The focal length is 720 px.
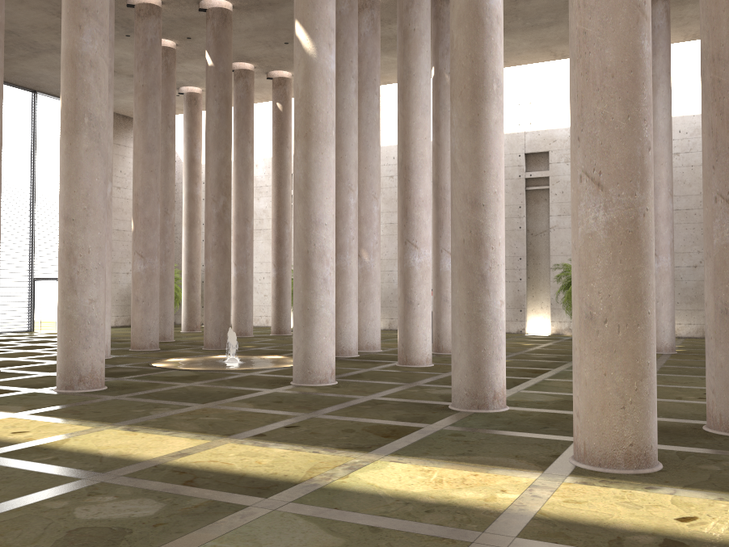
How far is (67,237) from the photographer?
12.4m

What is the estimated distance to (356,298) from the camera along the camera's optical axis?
19112mm

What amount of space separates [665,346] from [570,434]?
12.7m

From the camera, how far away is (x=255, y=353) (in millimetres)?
19993

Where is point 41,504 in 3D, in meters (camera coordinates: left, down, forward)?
(2.61, 1.87, 5.82)

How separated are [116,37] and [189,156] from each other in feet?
22.4

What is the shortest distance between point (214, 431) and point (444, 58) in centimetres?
1423

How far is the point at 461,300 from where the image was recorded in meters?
10.4

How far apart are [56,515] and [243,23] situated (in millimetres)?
20588

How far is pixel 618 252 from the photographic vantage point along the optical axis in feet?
22.6

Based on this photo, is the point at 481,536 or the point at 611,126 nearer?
the point at 481,536

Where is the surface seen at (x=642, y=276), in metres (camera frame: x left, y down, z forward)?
(-2.67, 0.03, 6.91)

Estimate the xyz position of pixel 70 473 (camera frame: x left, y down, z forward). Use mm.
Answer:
(2779, 1896, 6795)

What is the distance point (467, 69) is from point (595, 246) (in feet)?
14.6

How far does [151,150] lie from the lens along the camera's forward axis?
21145mm

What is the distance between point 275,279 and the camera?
93.1 ft

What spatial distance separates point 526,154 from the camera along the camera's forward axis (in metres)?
29.4

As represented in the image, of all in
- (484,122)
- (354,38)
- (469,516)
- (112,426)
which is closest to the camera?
(469,516)

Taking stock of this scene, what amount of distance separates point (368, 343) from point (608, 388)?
1383cm

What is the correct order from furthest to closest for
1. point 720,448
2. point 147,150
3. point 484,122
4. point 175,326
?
point 175,326 > point 147,150 > point 484,122 > point 720,448

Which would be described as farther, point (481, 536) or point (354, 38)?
point (354, 38)

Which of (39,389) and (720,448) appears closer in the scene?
(720,448)

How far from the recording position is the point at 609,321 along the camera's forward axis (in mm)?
6902
